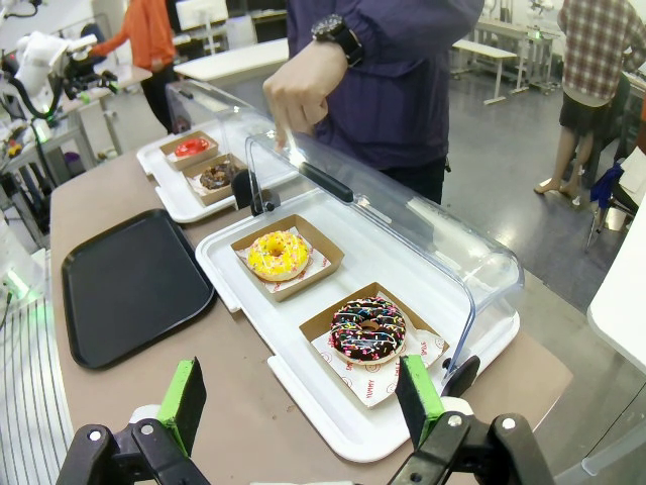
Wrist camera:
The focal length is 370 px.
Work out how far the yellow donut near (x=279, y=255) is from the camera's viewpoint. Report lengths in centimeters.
Roughly 57.0 cm.
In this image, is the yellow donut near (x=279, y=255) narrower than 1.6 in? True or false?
False.
